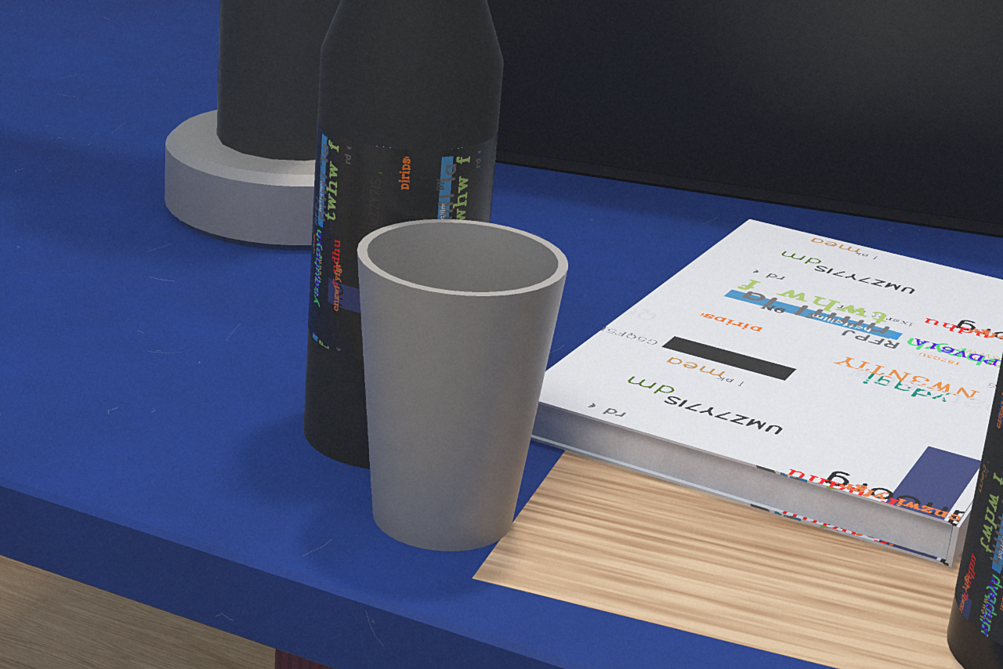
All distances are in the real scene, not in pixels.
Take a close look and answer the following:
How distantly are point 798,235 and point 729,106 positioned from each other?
9.3 cm

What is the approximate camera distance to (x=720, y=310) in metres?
0.77

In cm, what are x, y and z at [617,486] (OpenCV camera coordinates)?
(4.0, 5.2, 65.5)

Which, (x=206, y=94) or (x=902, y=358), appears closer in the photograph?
(x=902, y=358)

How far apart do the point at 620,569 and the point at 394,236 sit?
128 millimetres

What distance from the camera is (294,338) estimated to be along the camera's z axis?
0.75 meters

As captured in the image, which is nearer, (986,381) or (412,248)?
(412,248)

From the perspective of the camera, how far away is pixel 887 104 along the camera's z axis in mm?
901

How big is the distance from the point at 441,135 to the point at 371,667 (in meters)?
0.17

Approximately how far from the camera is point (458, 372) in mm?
572

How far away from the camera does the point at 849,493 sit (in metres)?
0.63

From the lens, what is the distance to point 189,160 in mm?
836

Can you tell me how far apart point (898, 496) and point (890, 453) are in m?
0.03

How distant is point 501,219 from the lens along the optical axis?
0.90m

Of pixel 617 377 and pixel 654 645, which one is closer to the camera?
pixel 654 645

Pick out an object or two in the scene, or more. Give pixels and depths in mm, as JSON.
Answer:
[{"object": "book", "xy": [798, 386], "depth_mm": 706}, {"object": "laptop", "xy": [765, 101], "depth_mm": 916}]

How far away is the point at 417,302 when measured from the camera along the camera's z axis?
0.56 metres

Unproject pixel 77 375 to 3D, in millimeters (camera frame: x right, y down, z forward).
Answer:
(-156, 15, 701)
